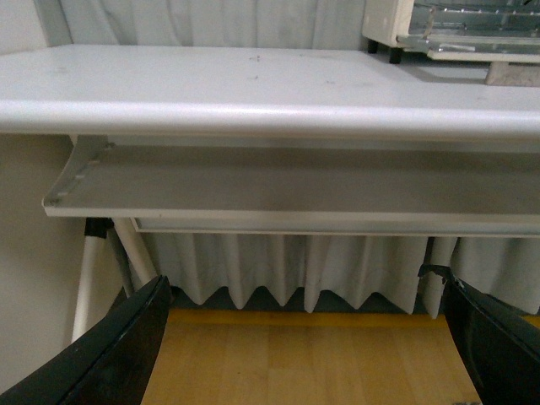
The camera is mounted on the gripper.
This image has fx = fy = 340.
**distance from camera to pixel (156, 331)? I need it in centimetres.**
8.9 cm.

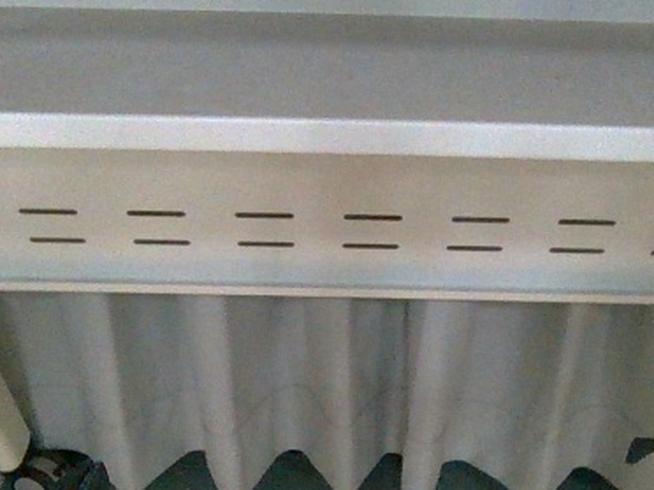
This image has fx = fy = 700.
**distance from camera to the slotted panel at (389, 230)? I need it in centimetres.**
58.7 cm.

